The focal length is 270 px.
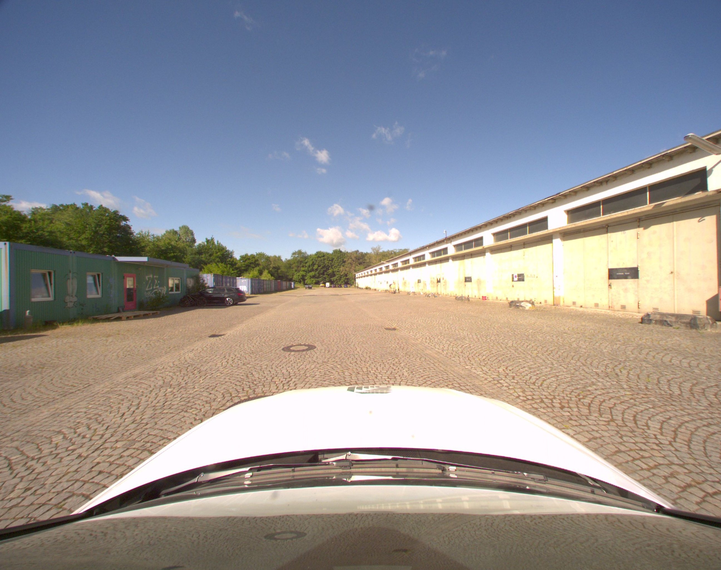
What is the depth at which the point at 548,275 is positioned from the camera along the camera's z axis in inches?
579

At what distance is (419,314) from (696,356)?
877cm

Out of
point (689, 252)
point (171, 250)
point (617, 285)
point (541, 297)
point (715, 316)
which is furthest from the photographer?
point (171, 250)

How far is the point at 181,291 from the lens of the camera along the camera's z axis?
69.8ft

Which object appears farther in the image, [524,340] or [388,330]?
[388,330]

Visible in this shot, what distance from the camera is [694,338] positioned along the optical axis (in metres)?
6.23

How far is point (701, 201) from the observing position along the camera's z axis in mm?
8651

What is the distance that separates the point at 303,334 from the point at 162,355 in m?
3.40

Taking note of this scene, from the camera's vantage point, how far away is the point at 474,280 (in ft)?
72.9

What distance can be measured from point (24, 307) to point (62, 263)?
2.23 m

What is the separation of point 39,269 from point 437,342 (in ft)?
48.1

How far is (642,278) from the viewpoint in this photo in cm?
1033

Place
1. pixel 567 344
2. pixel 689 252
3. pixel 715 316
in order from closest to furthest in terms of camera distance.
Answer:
1. pixel 567 344
2. pixel 715 316
3. pixel 689 252

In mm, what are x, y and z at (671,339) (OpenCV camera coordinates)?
(7135, 1290, 6285)

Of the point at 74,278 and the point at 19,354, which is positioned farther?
the point at 74,278

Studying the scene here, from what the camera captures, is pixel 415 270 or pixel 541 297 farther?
pixel 415 270

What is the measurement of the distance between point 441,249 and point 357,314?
17.2 meters

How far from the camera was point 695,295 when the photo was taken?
8876 millimetres

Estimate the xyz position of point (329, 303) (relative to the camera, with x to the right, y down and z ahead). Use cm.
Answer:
(-285, 157, 2143)

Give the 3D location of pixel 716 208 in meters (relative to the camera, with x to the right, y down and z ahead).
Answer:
(10.89, -2.31, 8.37)

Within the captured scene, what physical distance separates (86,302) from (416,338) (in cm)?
1489

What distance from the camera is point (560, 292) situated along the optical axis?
1383 centimetres

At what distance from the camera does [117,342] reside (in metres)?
7.59
